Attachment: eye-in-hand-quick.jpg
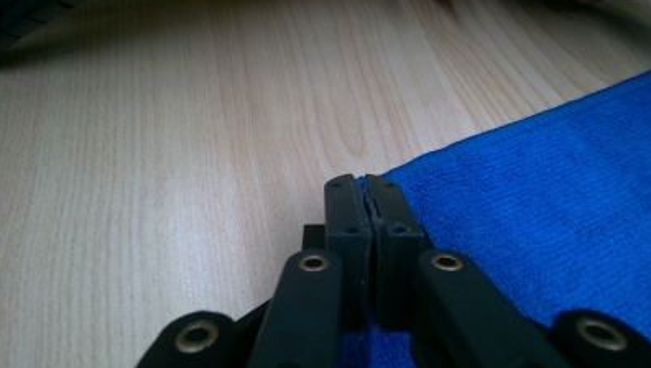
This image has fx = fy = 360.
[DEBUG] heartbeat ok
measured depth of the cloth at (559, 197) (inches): 4
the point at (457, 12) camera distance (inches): 7
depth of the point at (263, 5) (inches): 6
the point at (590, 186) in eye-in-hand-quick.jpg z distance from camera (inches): 4
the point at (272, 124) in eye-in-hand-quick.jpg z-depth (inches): 5
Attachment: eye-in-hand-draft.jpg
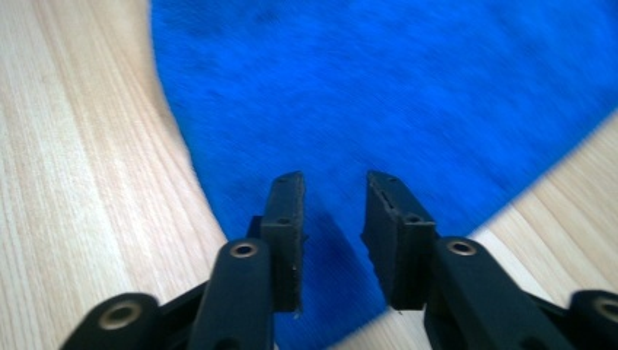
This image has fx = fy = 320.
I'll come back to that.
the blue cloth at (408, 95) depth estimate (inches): 6
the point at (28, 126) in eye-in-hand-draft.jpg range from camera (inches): 6
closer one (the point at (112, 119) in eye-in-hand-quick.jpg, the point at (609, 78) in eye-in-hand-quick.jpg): point at (112, 119) in eye-in-hand-quick.jpg
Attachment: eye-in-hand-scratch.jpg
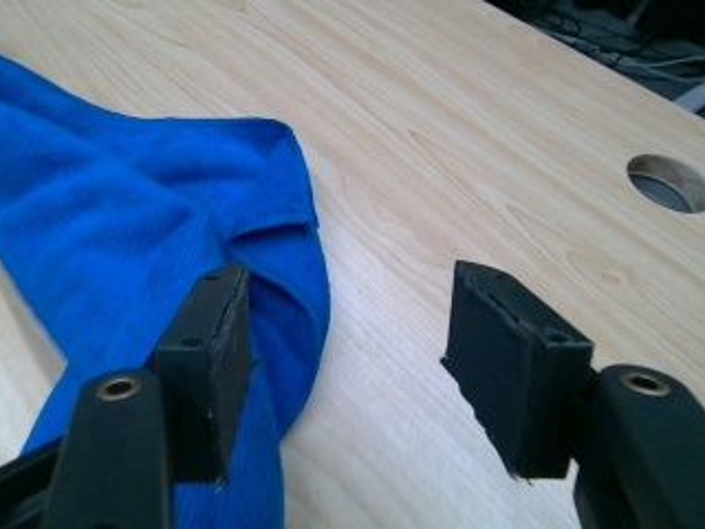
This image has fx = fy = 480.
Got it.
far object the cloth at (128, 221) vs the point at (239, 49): point at (239, 49)
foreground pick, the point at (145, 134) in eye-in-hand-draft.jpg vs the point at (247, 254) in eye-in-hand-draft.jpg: point at (247, 254) in eye-in-hand-draft.jpg
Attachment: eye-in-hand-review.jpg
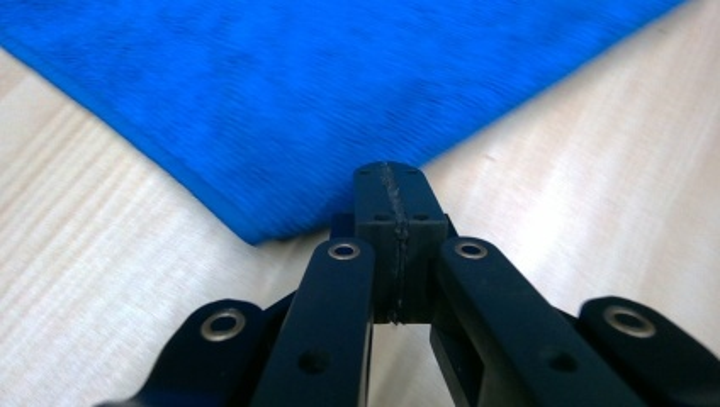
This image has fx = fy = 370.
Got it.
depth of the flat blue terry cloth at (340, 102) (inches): 5
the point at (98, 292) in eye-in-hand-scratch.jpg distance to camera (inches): 7
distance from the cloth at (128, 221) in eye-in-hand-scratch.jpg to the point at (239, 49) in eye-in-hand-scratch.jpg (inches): 7
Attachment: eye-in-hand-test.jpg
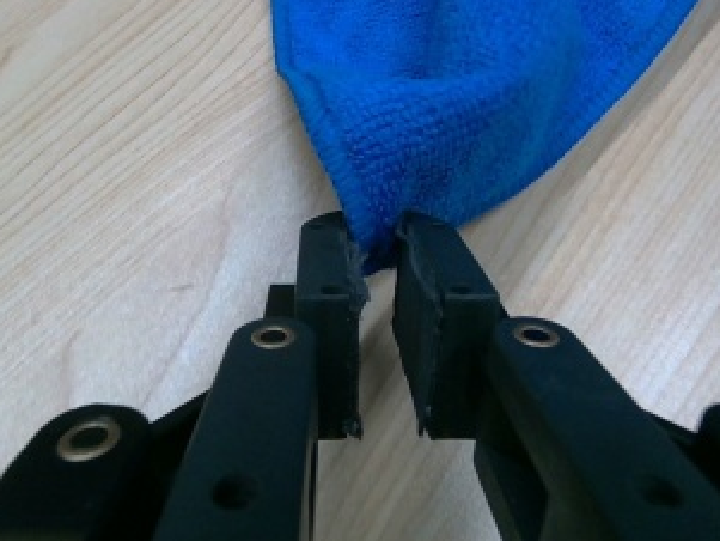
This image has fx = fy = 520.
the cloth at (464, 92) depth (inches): 4
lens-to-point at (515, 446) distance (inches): 3
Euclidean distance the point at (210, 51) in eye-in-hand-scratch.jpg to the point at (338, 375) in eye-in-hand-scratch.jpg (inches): 10
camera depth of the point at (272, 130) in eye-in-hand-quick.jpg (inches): 5
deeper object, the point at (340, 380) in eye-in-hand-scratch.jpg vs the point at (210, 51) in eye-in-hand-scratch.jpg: point at (210, 51) in eye-in-hand-scratch.jpg
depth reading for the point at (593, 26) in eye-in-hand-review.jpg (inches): 6
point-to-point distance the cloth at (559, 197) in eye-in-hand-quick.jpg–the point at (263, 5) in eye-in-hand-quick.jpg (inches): 5
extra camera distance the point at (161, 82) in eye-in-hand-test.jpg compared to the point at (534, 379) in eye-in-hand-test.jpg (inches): 3
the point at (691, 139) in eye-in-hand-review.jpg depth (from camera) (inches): 5
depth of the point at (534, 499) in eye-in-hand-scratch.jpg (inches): 7
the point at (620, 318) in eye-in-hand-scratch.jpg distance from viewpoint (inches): 9
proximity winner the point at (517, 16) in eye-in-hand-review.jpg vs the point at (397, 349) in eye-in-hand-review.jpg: point at (397, 349) in eye-in-hand-review.jpg
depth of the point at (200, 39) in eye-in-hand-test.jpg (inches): 6
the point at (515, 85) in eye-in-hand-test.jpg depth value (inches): 4
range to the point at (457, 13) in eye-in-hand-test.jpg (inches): 5
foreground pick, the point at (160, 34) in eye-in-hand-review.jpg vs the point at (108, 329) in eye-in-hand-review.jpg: point at (108, 329) in eye-in-hand-review.jpg
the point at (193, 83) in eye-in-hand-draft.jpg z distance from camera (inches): 6
